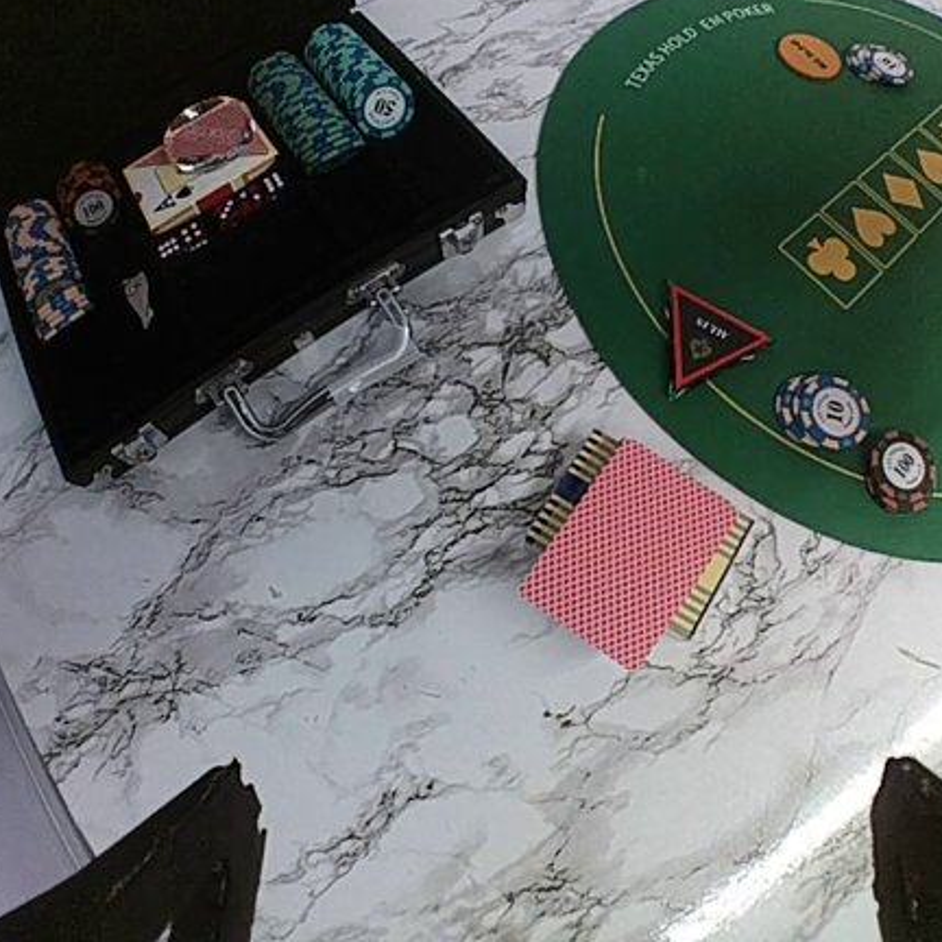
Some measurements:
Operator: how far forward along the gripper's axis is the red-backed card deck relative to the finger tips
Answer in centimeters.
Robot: 21.0
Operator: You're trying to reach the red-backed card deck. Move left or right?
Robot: right
